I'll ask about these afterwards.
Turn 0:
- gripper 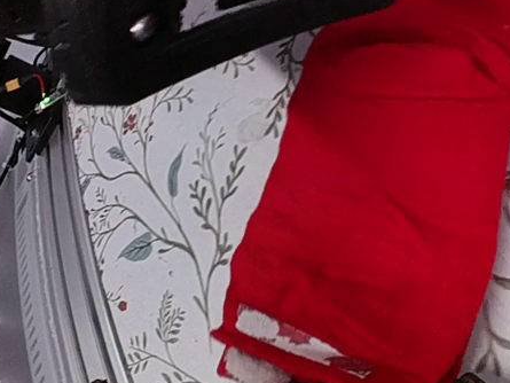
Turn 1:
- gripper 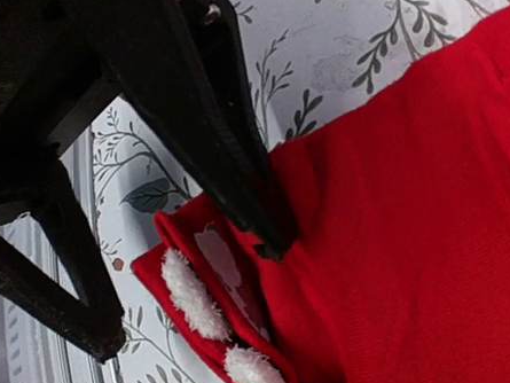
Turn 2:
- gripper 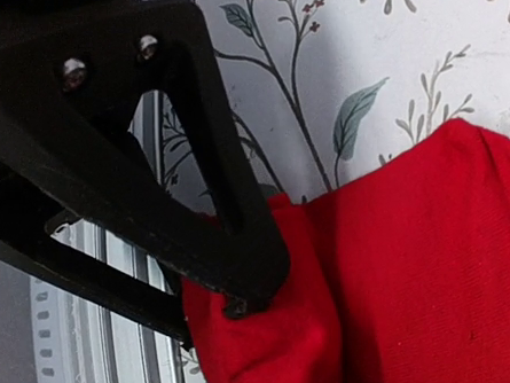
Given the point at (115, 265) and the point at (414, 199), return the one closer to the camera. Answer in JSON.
{"estimate": "point at (414, 199)"}
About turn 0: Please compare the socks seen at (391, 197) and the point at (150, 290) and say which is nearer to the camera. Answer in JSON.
{"estimate": "socks seen at (391, 197)"}
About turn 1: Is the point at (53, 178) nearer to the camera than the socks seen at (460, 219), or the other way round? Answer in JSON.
{"estimate": "socks seen at (460, 219)"}
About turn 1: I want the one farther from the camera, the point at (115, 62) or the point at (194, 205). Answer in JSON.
{"estimate": "point at (194, 205)"}
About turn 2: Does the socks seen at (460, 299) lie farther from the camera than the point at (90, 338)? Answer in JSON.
{"estimate": false}
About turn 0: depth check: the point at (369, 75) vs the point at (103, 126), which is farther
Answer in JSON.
{"estimate": "point at (103, 126)"}
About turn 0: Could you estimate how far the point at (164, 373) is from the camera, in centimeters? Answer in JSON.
{"estimate_cm": 16.4}
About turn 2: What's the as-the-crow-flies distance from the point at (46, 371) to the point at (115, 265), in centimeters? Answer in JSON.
{"estimate_cm": 9.4}
